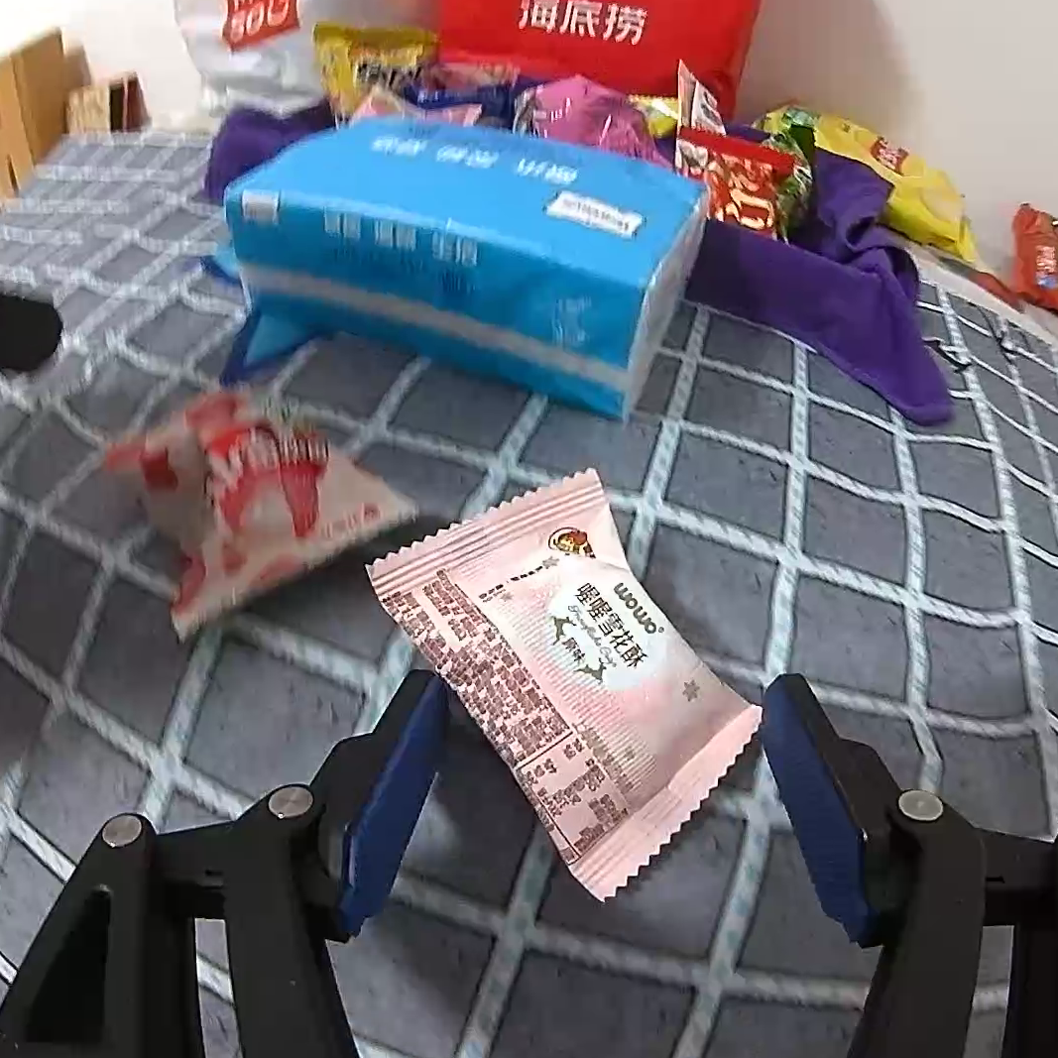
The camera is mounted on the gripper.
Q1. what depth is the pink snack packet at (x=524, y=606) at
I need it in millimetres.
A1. Estimated at 128 millimetres.

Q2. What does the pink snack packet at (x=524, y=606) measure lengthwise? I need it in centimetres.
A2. I'd say 7.9 centimetres.

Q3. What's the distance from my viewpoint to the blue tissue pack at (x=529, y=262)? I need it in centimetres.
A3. Its depth is about 15.1 centimetres.

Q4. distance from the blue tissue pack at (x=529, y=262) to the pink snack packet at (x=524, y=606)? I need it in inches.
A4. Approximately 3.5 inches.

